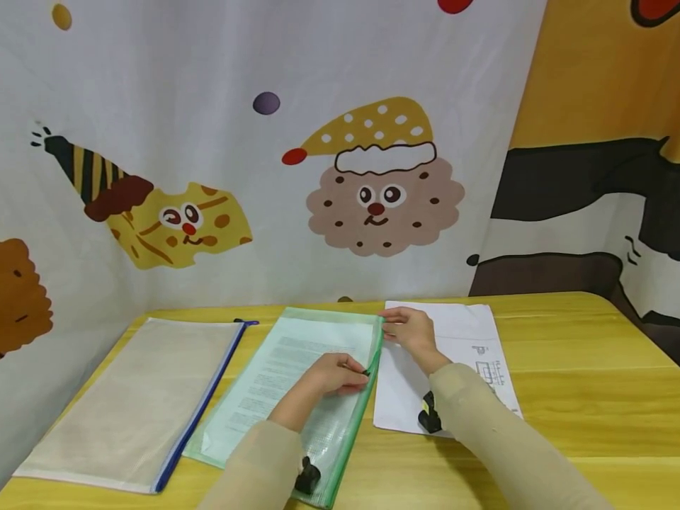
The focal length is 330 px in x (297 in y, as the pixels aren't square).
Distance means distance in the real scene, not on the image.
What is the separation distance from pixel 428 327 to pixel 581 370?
0.268 m

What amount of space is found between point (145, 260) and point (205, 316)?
19.9 cm

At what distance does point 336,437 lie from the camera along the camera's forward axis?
18.56 inches

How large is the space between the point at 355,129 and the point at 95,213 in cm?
46.7

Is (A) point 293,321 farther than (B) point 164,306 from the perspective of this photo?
No

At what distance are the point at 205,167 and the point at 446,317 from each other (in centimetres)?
54.4

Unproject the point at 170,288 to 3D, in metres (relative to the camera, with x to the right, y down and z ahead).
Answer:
(-0.368, 0.081, 0.707)

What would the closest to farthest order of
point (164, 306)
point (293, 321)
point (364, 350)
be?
point (364, 350), point (293, 321), point (164, 306)

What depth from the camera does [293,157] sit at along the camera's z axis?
51.7 cm

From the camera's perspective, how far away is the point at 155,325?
27.11 inches

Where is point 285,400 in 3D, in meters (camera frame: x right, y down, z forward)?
(-0.069, 0.206, 0.422)

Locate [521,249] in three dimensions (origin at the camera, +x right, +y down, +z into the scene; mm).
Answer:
(355, -13, 660)

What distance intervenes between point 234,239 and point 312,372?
31.0 cm

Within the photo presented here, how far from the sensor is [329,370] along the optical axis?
47.8 cm

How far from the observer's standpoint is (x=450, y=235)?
62.6cm

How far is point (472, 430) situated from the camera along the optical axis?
38.1 centimetres

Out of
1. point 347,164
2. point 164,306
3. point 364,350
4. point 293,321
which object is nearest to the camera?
point 347,164

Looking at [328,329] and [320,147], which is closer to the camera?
[320,147]

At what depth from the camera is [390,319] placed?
1.991 ft

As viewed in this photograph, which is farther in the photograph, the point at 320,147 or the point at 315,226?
the point at 315,226

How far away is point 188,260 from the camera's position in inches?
25.73

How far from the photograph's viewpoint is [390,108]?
0.474 metres

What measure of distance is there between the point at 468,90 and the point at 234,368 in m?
0.618
